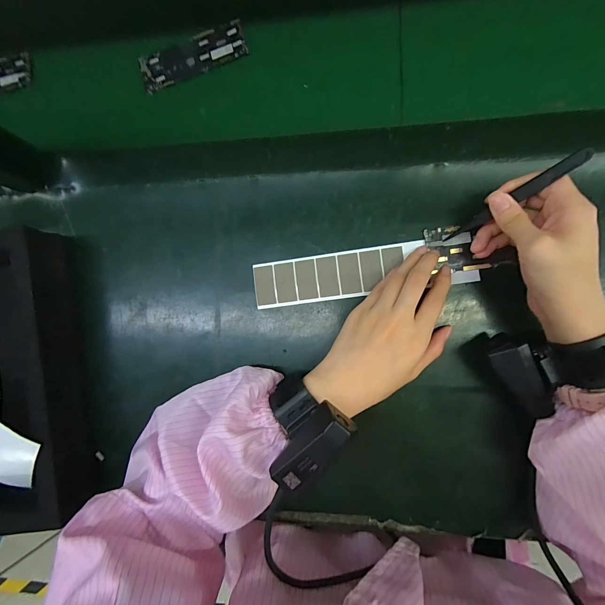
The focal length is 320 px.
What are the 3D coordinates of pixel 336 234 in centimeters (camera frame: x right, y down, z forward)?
(3.4, -6.9, 32.1)

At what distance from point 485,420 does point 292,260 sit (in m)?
0.239

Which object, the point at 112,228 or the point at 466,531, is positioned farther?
the point at 112,228

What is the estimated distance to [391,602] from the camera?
208 millimetres

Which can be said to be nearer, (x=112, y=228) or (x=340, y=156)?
(x=340, y=156)

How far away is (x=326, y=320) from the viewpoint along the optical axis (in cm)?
32.1

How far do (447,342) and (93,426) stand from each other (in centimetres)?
37.8

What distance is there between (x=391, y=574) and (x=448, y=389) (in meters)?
0.157

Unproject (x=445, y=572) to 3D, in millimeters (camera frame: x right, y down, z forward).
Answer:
(122, 230, 272)

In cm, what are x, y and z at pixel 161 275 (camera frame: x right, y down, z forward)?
(-15.3, -3.0, 34.7)

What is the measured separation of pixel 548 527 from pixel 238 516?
0.251 meters

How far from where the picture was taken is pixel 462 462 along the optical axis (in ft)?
0.980

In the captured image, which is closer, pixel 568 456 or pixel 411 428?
pixel 568 456

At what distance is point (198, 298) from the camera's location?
0.340 metres

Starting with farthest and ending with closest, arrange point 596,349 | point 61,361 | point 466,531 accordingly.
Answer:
point 61,361
point 466,531
point 596,349

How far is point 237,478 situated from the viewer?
0.275 meters

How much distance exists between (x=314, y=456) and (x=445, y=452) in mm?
150

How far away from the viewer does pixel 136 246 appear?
13.81 inches

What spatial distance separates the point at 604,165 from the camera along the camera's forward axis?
11.39 inches

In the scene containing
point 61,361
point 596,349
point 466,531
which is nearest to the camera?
point 596,349

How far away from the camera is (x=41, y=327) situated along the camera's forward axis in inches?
12.20

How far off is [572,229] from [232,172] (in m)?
0.301

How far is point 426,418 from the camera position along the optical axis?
1.008ft
